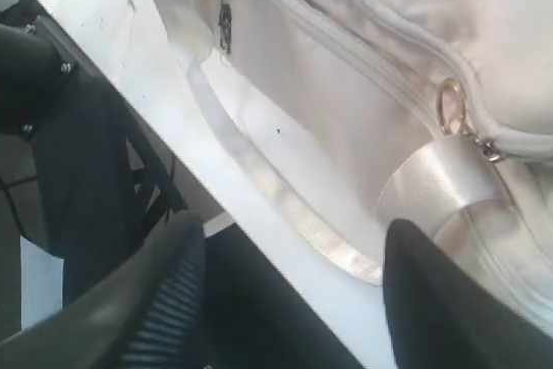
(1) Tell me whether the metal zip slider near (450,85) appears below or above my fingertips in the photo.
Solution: above
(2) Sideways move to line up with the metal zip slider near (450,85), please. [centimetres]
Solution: 7.5 centimetres to the right
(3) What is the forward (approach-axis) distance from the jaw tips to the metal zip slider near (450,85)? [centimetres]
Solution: 12.7 centimetres
